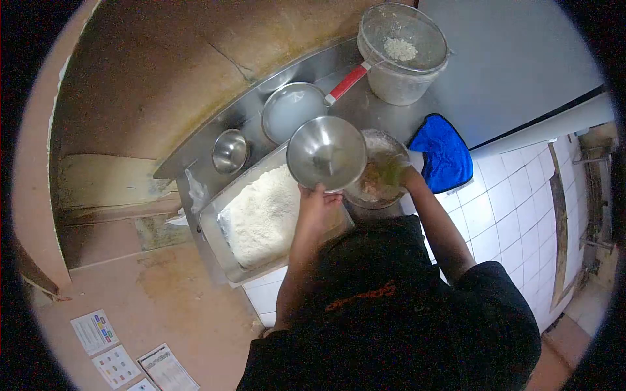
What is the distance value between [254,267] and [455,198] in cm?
145.8

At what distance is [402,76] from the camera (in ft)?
1.270

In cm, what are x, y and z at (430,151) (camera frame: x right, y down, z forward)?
(35.9, -15.0, 56.8)

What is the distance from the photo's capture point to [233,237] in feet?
2.476

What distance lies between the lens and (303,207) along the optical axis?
1.426 ft

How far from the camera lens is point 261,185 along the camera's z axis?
0.704 meters

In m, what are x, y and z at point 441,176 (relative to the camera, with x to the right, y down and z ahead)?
(0.392, -0.069, 0.560)

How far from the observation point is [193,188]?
2.524ft

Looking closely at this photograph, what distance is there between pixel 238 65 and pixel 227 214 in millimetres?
563

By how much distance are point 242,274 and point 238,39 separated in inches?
31.01

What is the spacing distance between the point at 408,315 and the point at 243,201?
665 mm

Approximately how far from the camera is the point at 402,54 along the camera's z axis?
414 mm

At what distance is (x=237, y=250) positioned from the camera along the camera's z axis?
75.4 centimetres

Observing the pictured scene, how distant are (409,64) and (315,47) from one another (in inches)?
11.26

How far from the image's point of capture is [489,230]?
1237mm

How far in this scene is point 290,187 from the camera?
27.10 inches

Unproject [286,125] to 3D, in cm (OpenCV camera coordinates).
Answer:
(-10.6, -23.1, 61.2)

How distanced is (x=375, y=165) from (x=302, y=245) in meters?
0.316
